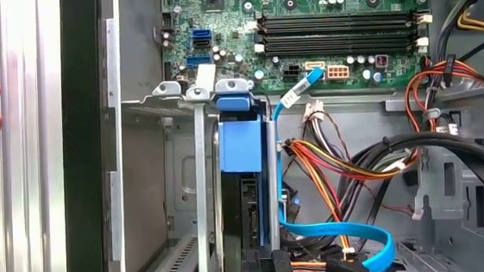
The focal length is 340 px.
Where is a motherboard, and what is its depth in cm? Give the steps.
Position in the image: (269, 2)
Endpoints: (163, 6), (427, 6)
Size in pixels = 427 − 163 = 264 px
True size ≈ 24.7 cm
Distance from the camera = focal length × true size ÷ size in pixels = 340 × 24.7 ÷ 264 = 31.8 cm
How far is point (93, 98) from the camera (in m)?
0.167
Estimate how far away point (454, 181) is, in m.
0.268
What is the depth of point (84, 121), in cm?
16.7
